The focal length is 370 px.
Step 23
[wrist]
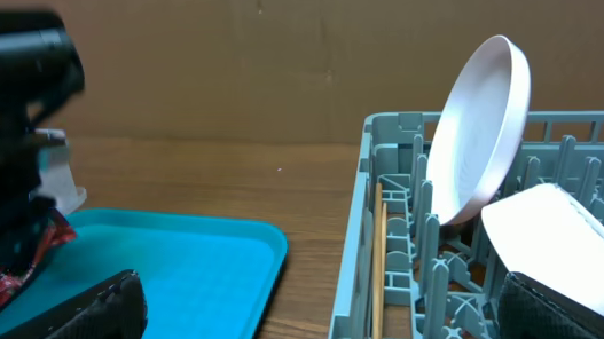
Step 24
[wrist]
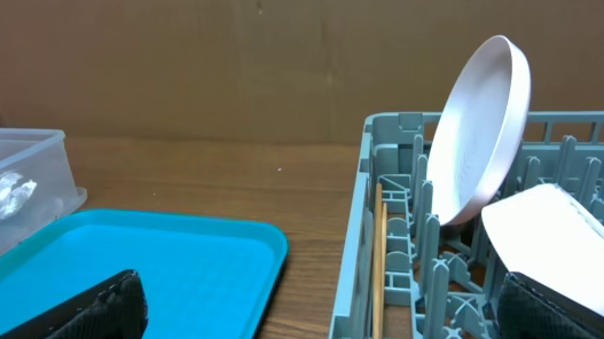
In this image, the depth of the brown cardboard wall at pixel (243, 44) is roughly sixty centimetres.
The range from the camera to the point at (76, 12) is sixty-six centimetres.
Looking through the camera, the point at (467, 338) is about twenty-seven centimetres away.
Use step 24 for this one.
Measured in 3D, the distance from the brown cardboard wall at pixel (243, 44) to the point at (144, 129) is twenty-nine centimetres.
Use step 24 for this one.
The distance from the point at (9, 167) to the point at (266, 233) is twenty-nine centimetres.
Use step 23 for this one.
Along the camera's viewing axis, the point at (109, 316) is eight centimetres out.
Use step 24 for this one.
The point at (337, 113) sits sixty-two centimetres from the camera.
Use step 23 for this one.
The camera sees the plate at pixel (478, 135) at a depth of thirty-six centimetres.
